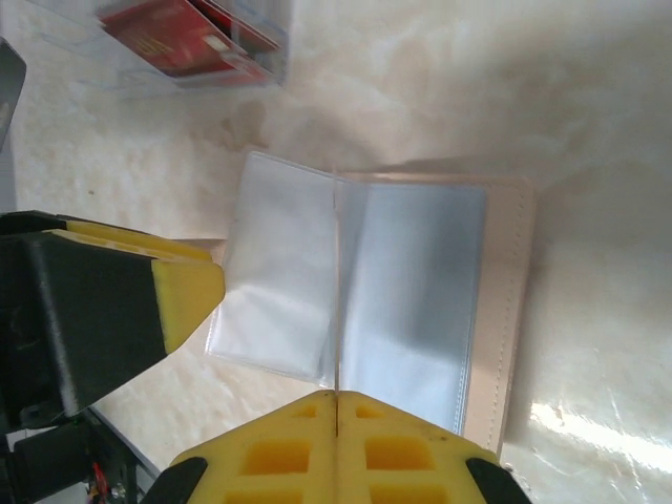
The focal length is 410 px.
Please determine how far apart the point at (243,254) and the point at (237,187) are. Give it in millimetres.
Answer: 65 millimetres.
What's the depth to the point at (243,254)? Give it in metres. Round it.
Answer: 0.19 metres.
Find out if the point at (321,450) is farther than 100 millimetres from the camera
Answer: No.
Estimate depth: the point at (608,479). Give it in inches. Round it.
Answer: 5 inches.
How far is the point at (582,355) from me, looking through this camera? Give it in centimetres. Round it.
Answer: 13 centimetres.
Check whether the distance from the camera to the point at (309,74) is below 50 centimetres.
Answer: Yes.
